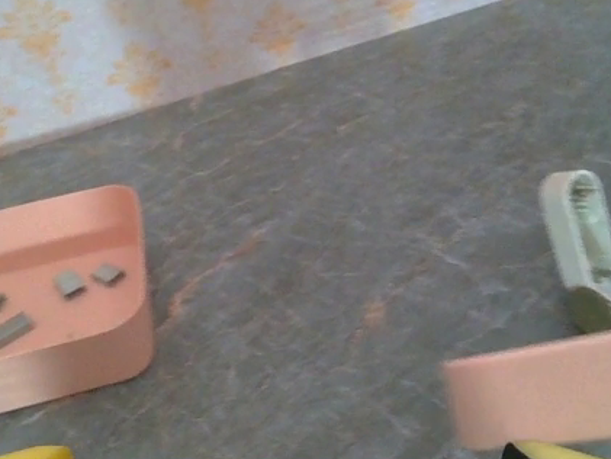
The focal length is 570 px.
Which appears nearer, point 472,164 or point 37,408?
point 37,408

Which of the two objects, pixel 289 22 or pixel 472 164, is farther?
pixel 289 22

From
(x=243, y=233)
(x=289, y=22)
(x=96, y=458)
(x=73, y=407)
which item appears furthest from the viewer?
(x=289, y=22)

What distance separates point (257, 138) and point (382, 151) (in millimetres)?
106

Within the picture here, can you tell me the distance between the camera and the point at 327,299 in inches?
12.55

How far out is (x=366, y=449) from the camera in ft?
0.799

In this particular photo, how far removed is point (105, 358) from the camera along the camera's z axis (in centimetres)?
26.6

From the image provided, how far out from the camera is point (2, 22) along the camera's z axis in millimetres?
458

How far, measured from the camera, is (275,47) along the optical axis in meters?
0.580

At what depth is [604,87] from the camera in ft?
1.575

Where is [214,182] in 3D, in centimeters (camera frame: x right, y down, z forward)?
(-6.9, -3.5, 43.0)

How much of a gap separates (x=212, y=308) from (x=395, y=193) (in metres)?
0.151

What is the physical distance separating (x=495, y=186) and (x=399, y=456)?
0.213 m

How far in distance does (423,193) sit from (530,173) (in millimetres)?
75

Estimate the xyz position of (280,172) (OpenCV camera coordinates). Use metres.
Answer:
(-0.019, -0.042, 0.431)

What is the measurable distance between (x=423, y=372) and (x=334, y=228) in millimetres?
125

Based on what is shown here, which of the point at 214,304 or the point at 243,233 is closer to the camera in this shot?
the point at 214,304

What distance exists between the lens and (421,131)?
457 millimetres

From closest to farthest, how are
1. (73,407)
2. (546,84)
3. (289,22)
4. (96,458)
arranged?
(96,458) < (73,407) < (546,84) < (289,22)

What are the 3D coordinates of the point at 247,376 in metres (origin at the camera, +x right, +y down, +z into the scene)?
(-0.029, 0.074, 0.281)

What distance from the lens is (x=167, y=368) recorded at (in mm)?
290

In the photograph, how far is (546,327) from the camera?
0.287 metres

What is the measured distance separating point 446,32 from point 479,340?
42.7 cm
